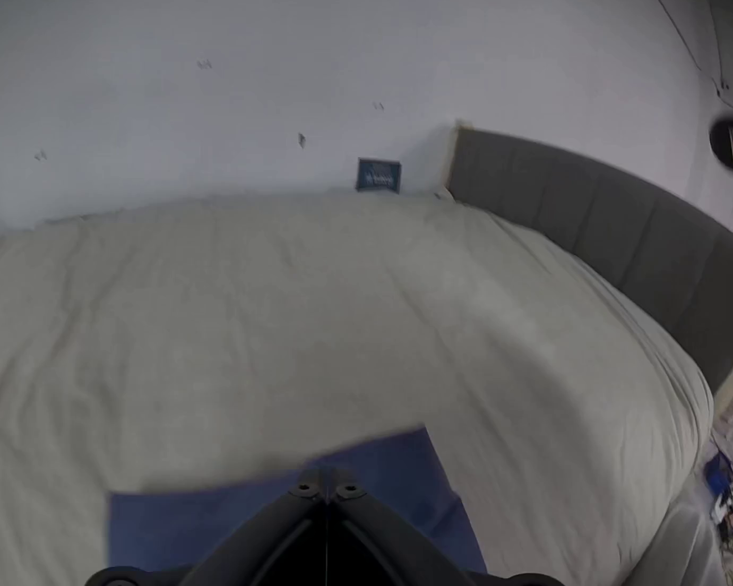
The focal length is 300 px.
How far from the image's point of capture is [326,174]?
1.082 metres

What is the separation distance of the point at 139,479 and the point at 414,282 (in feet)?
1.353

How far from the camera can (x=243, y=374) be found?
255 millimetres

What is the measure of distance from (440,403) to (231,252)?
1.265 ft

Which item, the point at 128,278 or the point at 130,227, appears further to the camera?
the point at 130,227

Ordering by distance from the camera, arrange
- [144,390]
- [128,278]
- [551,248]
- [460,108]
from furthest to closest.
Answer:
1. [460,108]
2. [551,248]
3. [128,278]
4. [144,390]

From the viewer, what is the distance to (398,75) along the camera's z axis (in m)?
0.967

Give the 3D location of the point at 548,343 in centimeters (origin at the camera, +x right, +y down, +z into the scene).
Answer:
(26.0, 6.2, 37.9)

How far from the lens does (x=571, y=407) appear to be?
0.282m

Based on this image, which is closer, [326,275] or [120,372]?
[120,372]

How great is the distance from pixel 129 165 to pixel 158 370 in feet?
3.156

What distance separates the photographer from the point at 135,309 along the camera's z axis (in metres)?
0.298

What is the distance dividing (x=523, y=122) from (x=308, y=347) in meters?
1.542

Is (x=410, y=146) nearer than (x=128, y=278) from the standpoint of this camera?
No

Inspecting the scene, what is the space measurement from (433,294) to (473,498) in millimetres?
285

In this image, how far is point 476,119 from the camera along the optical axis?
3.801 ft

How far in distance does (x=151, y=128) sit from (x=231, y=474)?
1086 mm

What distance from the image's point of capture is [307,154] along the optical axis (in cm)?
101.7

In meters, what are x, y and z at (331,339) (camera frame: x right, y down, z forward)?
(-0.037, 0.050, 0.317)

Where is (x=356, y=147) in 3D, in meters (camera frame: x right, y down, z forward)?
(-0.025, -0.551, 1.068)

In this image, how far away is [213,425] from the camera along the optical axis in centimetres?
20.3

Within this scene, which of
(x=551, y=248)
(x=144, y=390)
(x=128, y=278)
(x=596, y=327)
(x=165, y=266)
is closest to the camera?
(x=144, y=390)

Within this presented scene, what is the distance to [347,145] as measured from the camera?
1053 millimetres
